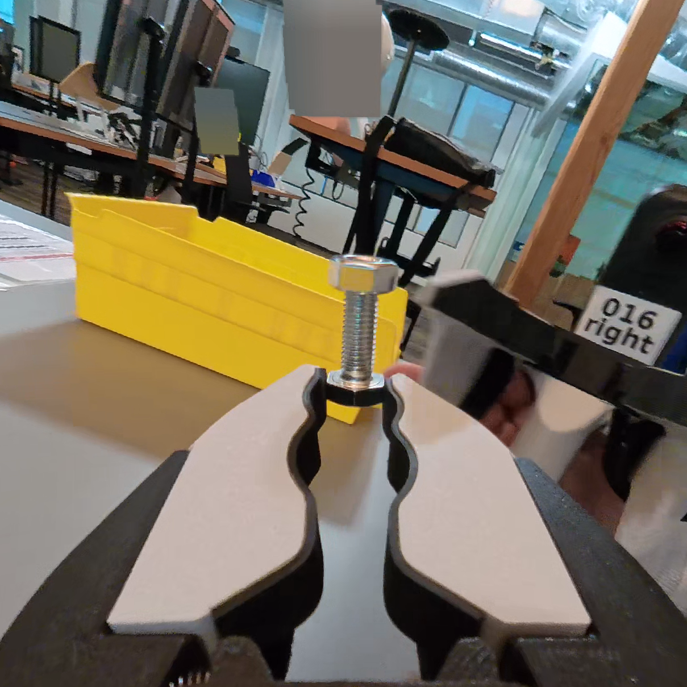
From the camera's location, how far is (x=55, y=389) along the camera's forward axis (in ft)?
1.030

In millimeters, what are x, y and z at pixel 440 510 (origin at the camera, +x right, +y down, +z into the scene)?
(17, 30, 77)

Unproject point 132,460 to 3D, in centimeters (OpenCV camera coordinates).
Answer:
(-12.4, 7.2, 26.8)

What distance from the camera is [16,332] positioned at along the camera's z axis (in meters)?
0.372

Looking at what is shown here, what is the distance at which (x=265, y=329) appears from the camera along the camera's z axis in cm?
38.7

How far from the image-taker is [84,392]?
321mm

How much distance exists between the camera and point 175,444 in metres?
0.297

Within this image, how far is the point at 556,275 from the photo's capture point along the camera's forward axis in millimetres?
4664

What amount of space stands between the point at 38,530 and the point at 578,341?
251mm

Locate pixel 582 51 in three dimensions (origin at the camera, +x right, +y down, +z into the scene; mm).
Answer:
(2014, -2373, 4143)

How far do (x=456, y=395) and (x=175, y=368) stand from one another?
0.291 meters

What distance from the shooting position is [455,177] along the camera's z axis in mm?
1598

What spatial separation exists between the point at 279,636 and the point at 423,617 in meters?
0.024

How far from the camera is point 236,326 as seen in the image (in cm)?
39.3

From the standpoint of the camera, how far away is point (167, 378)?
38.1cm
